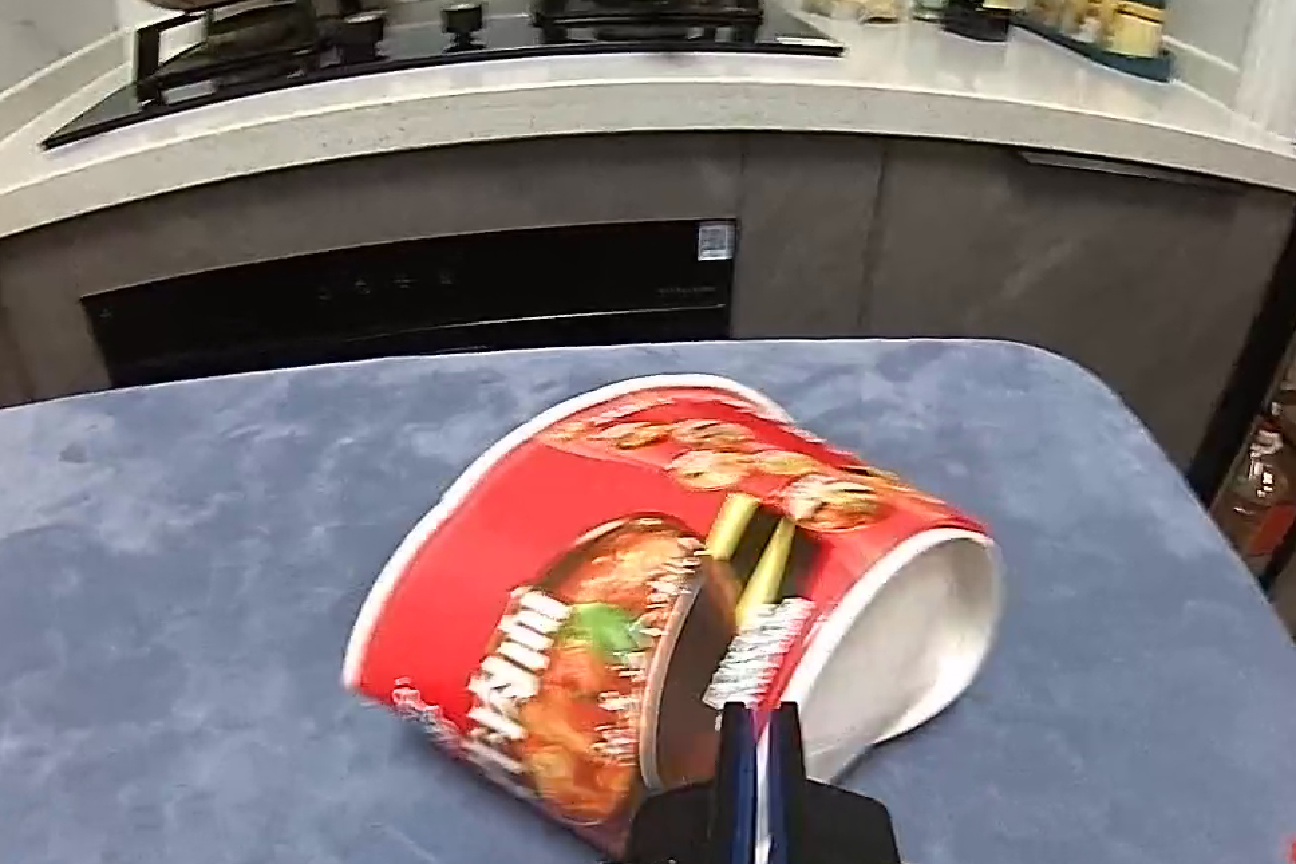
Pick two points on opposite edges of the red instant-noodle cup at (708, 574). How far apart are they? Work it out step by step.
Physical size ~ 10.8 cm
Edges: (553, 816), (802, 430)
Apparent size = sqrt((802 - 553)**2 + (816 - 430)**2) = 459 px
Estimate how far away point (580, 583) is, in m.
0.17
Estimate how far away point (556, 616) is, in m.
0.17
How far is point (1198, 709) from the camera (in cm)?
25.3
